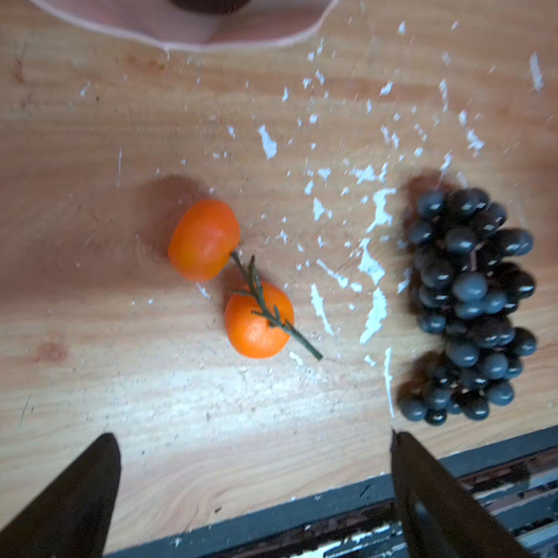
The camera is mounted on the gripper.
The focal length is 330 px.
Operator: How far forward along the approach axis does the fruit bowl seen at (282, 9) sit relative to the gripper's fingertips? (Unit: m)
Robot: Approx. 0.15 m.
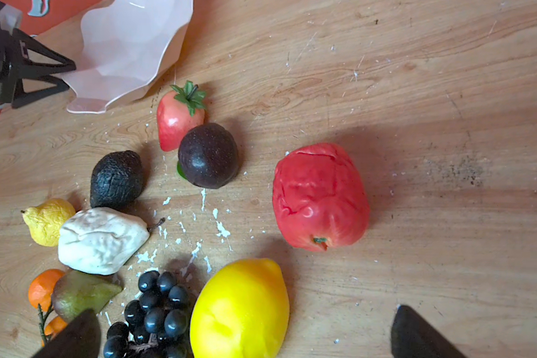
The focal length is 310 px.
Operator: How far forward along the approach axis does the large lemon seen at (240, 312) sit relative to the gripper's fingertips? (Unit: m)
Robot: Approx. 0.08 m.
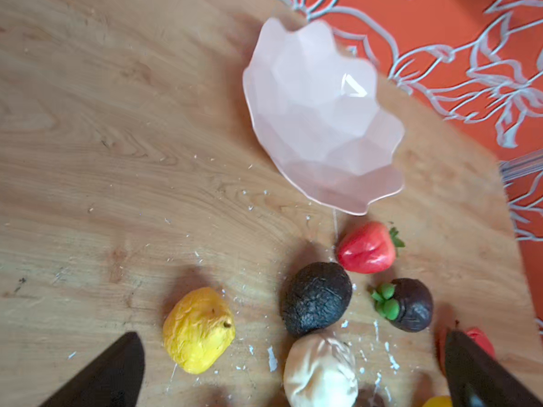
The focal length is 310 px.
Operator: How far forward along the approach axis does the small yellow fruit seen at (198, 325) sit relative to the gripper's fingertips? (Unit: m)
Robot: Approx. 0.09 m.
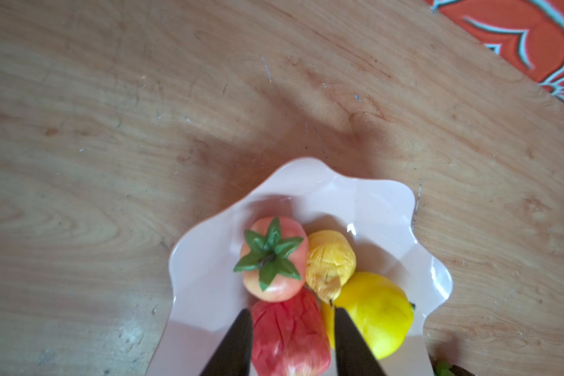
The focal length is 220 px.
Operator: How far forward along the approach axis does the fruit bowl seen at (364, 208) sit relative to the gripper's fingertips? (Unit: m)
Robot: Approx. 0.12 m.
